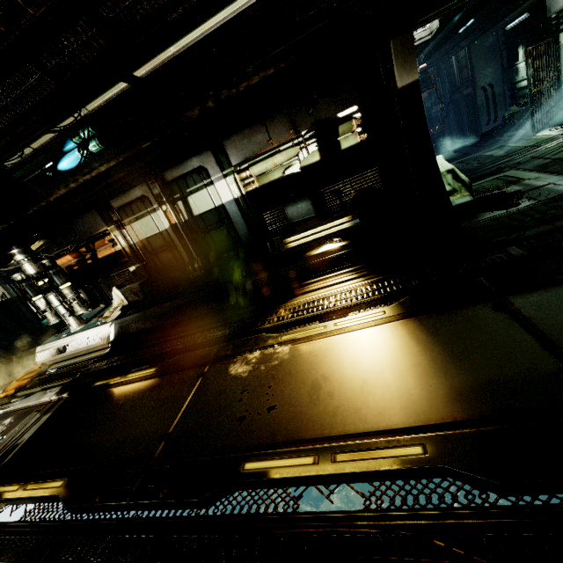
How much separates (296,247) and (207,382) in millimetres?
3187

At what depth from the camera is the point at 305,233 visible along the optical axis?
5.71 metres

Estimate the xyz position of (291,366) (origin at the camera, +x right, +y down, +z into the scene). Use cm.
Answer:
(12, 98, 326)

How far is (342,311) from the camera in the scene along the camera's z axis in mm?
3914

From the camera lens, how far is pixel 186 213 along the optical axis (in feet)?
23.7

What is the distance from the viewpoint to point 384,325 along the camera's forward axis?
3244 millimetres

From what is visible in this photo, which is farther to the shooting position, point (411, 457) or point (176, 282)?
point (176, 282)

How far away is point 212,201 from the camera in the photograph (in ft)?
22.9

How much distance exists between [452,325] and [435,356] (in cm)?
46

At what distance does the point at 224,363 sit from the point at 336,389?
1.79 m

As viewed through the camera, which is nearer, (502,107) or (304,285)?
(304,285)

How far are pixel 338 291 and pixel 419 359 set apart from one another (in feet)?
6.23

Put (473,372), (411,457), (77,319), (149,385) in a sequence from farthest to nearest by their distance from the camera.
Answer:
1. (77,319)
2. (149,385)
3. (473,372)
4. (411,457)

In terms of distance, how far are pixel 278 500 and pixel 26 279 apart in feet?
26.0

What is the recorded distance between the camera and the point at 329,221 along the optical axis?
5523mm

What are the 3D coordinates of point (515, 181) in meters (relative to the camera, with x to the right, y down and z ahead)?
(4.61, -1.97, 5.56)

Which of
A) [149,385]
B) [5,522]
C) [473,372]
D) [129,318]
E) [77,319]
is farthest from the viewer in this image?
[77,319]

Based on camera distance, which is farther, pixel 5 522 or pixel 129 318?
pixel 129 318

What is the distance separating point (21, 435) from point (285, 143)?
7172 millimetres

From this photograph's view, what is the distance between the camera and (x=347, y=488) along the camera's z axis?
4.27 metres

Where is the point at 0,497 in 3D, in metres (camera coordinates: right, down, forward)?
(-3.19, 2.45, 3.20)

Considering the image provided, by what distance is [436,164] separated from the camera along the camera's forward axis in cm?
402

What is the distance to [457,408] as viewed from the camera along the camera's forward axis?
2053mm
